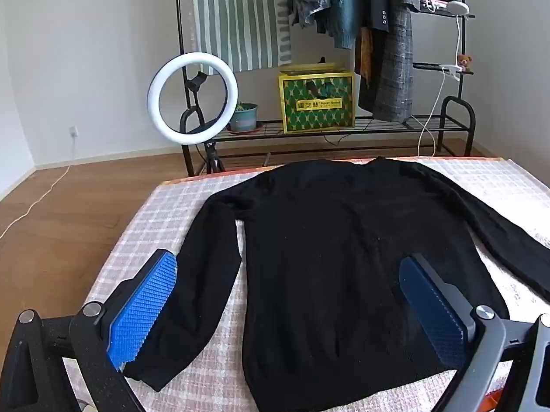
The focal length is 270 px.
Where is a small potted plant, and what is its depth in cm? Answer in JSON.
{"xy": [244, 121], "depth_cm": 119.9}
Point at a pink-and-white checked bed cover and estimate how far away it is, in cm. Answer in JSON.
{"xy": [210, 394], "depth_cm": 24.6}
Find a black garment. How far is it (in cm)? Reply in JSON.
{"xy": [331, 333], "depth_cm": 28.6}
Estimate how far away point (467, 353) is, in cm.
5.2
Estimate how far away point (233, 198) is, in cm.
56.7
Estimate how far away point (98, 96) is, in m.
1.457
